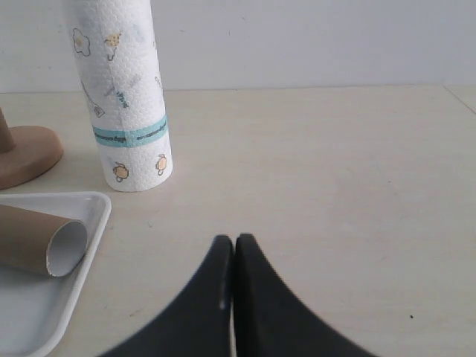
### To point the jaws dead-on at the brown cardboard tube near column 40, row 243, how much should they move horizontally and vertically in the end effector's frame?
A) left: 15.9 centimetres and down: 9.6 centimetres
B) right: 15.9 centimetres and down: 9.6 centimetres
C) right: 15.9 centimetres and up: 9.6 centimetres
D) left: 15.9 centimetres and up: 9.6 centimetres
A)

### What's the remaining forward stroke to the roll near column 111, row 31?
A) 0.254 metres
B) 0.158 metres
A)

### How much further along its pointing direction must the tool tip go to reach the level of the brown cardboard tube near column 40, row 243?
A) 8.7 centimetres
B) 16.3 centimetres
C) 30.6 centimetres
B)

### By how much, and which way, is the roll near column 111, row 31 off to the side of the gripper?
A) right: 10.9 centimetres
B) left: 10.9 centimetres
B)

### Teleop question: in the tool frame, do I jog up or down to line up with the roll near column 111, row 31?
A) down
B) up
B)

